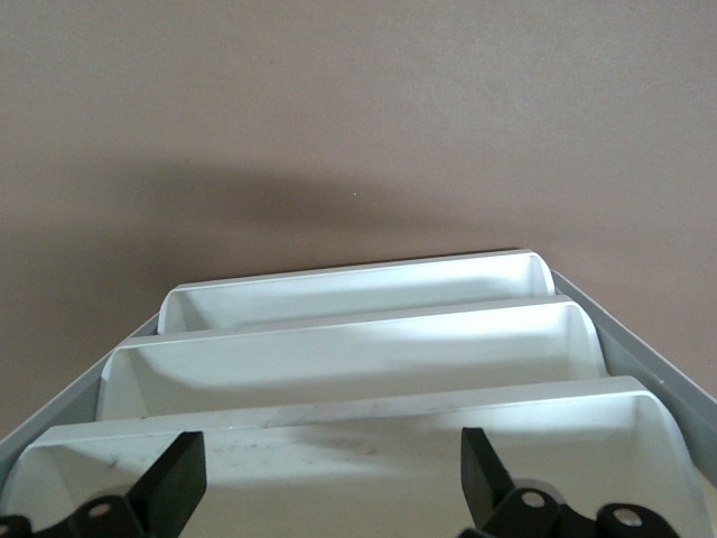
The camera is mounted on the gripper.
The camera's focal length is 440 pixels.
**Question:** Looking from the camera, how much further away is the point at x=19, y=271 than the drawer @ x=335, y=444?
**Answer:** Around 14.5 cm

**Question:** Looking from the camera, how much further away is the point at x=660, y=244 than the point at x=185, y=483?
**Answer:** Around 16.4 cm

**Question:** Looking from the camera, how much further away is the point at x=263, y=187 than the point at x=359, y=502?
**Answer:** Around 11.2 cm

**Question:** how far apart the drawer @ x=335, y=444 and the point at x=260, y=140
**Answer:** Around 19.8 cm

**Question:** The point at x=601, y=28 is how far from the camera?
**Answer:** Around 25.6 cm

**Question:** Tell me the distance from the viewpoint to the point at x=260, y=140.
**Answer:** Around 28.3 cm

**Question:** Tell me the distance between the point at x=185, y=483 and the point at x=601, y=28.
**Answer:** Around 31.4 cm

